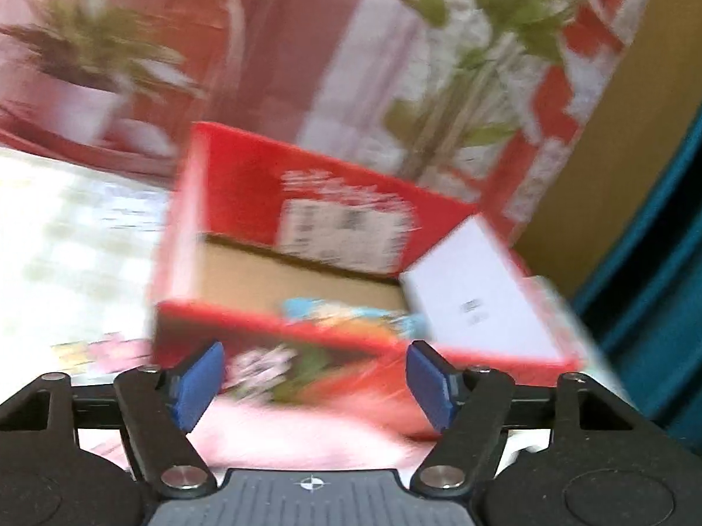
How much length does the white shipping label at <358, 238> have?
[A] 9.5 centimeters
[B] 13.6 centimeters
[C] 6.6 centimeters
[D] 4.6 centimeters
[B] 13.6 centimeters
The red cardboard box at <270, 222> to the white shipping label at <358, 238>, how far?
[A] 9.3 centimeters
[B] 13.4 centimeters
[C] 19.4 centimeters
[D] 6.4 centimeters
[A] 9.3 centimeters
